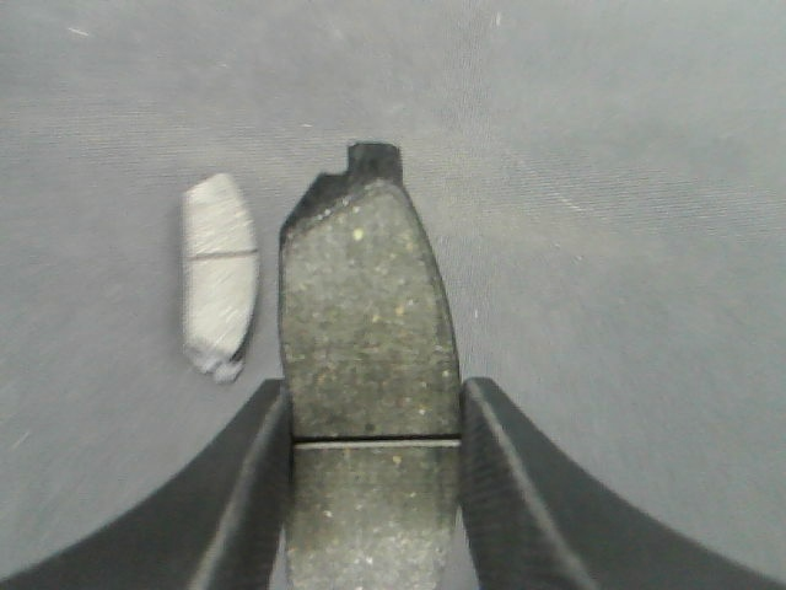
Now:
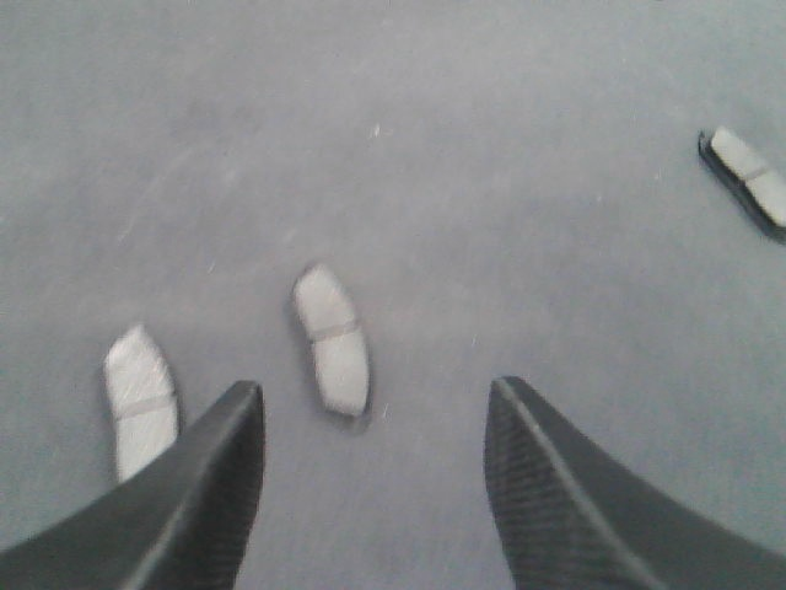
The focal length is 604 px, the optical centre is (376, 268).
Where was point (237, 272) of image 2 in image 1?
[334, 137]
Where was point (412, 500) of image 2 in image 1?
hidden
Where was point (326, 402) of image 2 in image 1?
hidden
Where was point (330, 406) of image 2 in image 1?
hidden
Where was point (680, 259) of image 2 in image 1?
out of view
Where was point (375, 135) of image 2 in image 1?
[496, 23]
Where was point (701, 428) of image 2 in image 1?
out of view
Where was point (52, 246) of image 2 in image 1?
[136, 68]
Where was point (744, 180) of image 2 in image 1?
out of view
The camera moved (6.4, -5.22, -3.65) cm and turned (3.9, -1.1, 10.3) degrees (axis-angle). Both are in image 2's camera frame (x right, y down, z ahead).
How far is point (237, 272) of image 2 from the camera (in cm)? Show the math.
In image 1: (334, 137)
Lens distortion: small
With the camera's turn undone = (334, 137) rotated by (-3.9, 1.1, -10.3) degrees = (327, 188)
Shift in x = 327 - 237 = 90 px
Pixels from centre = 327 - 376 = -49 px
Depth = (focal length * move right - pixels from centre * move ahead) / shift = (604 * 6.4 - (-49) * (-3.65)) / 90 = (3865.6 - 178.85) / 90 = 3686.75 / 90 = 41.0 cm
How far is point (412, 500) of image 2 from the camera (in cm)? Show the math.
In image 1: hidden, so can't triangulate
Depth ~ 35.6 cm
